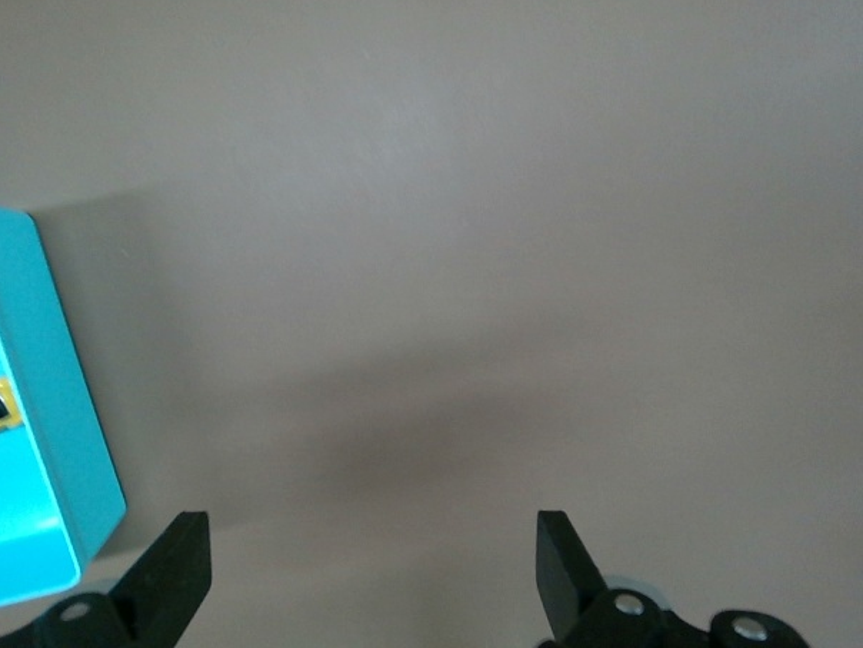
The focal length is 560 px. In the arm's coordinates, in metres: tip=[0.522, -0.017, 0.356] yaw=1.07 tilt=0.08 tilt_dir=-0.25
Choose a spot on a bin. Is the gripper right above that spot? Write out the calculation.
Bin: at (56, 406)
Spot straight below the gripper: (391, 312)
Gap right in the image ≈ -0.282 m
Gap up in the image ≈ -0.062 m
Image right, in the arm's axes = (cos(yaw), sin(yaw)) = (cos(1.07), sin(1.07)) = (0.480, 0.877)
Image up, in the arm's axes = (-sin(yaw), cos(yaw)) = (-0.877, 0.480)
Move = gap right × image right + gap up × image up = -0.282 × (0.480, 0.877) + (-0.062) × (-0.877, 0.480) = (-0.081, -0.277) m
New position = tip + move = (0.522, -0.017) + (-0.081, -0.277) = (0.441, -0.294) m
Length of the move = √((-0.081)² + (-0.277)²) = 0.289 m
Lined up (within 0.02 m)? 0.289 ≥ 0.02, so no
